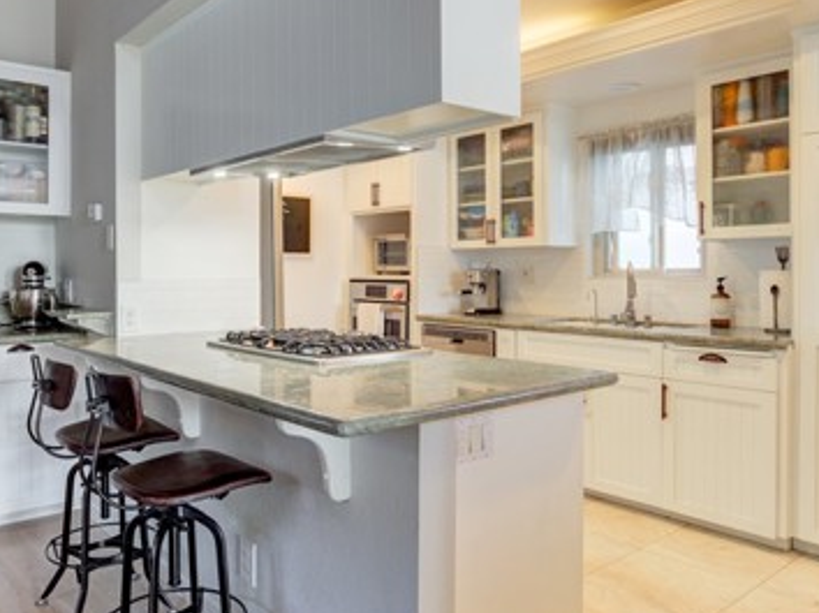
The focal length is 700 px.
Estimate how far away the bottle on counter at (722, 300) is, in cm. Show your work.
Opposite edges: (722, 276), (722, 329)
True size ≈ 27.5 cm
Size in the image = 329 - 276 = 53 px
Distance = focal length * true size / size in the image = 700 * 27.5 / 53 = 363.2 cm
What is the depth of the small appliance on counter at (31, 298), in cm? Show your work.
Opposite edges: (31, 260), (31, 328)
True size ≈ 36.8 cm
Size in the image = 328 - 260 = 68 px
Distance = focal length * true size / size in the image = 700 * 36.8 / 68 = 378.8 cm
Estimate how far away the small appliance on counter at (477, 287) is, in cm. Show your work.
Opposite edges: (480, 267), (480, 314)
True size ≈ 32.6 cm
Size in the image = 314 - 267 = 47 px
Distance = focal length * true size / size in the image = 700 * 32.6 / 47 = 485.5 cm
